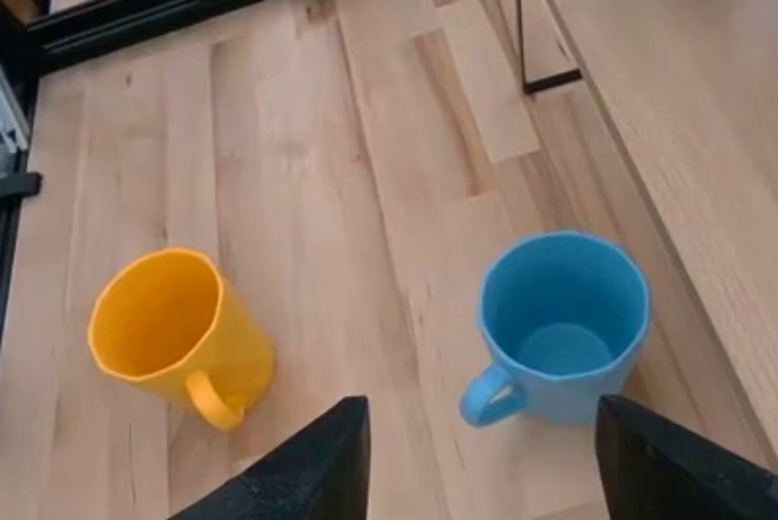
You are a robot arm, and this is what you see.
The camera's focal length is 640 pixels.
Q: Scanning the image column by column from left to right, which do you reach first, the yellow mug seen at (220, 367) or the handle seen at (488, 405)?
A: The yellow mug
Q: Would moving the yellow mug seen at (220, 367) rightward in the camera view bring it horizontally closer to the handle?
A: Yes
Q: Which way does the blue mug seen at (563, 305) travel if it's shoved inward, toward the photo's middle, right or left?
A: Left
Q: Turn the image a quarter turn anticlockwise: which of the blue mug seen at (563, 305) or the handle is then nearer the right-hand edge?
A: The handle
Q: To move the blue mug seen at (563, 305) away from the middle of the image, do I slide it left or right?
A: Right
